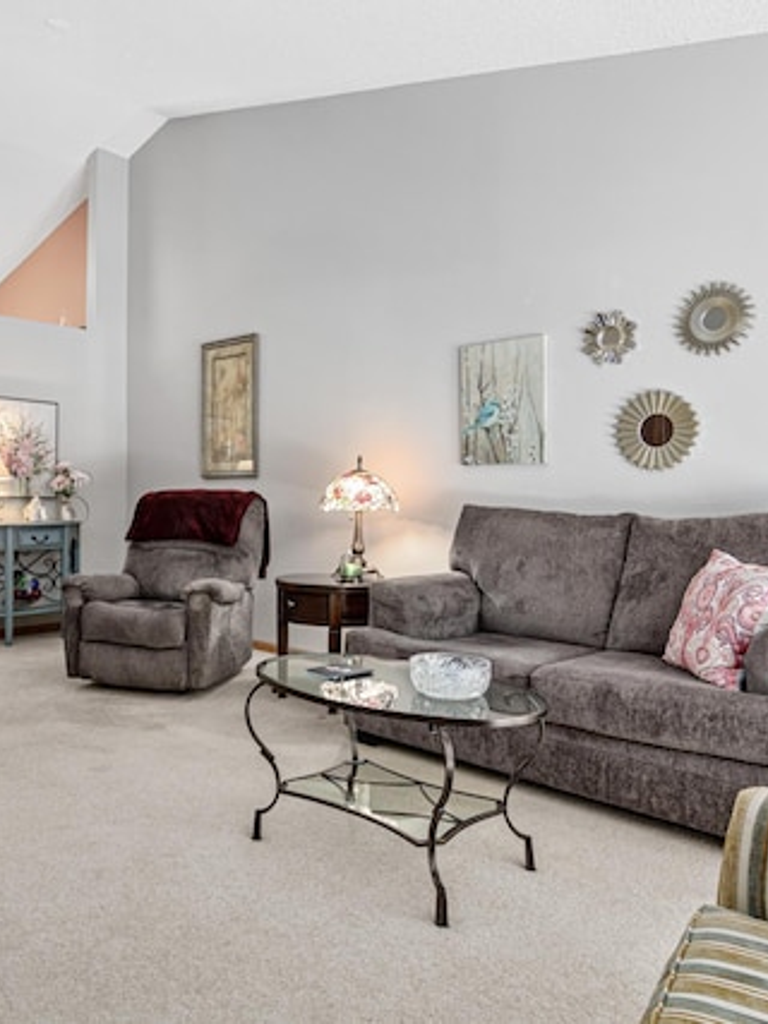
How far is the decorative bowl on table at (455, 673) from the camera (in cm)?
233.6
